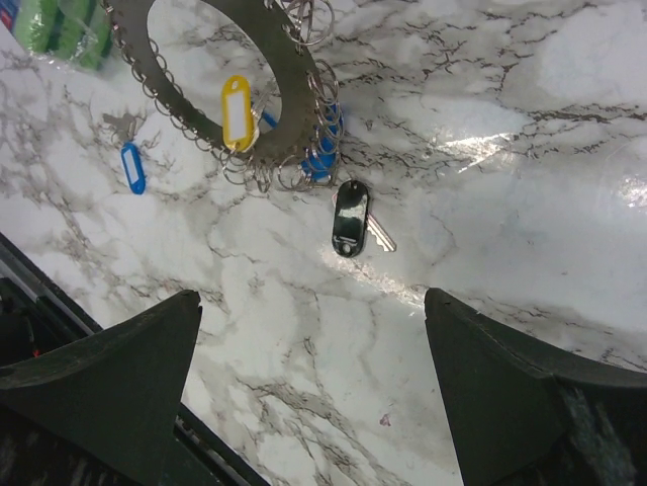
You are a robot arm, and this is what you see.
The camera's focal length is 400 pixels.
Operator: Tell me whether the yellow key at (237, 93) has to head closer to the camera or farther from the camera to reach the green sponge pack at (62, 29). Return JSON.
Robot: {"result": "farther"}
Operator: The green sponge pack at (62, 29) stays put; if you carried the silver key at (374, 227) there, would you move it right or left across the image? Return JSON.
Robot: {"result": "left"}
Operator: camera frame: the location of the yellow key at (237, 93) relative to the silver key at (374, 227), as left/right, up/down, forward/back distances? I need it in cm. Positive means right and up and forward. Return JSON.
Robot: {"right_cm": -8.1, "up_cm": 7.6, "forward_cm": -1.6}
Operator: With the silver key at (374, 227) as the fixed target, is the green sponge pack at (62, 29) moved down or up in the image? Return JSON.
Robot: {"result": "down"}
